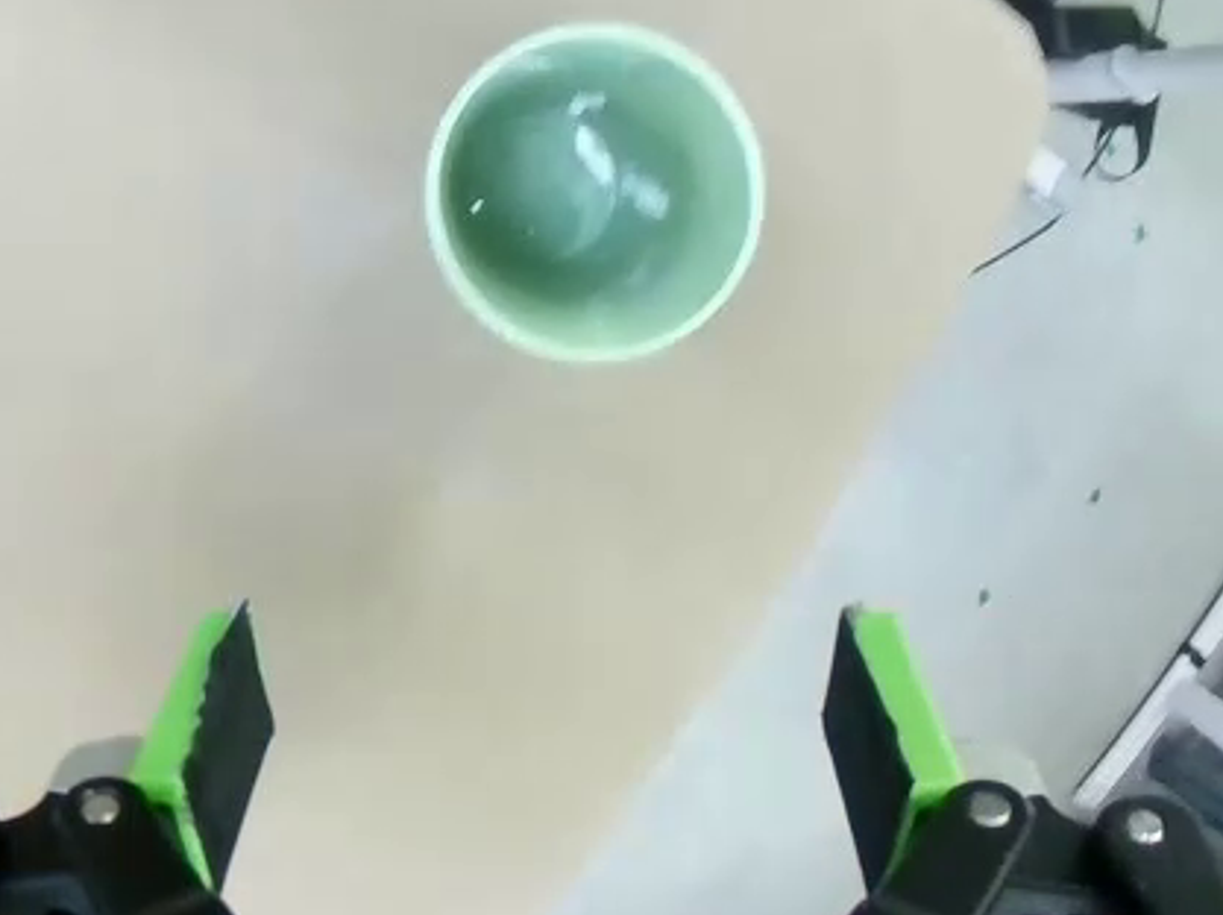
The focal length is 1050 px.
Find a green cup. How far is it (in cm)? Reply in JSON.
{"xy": [593, 159], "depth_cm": 42.0}
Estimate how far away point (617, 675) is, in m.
0.467
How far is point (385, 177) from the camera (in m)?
0.425
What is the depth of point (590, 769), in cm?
47.5
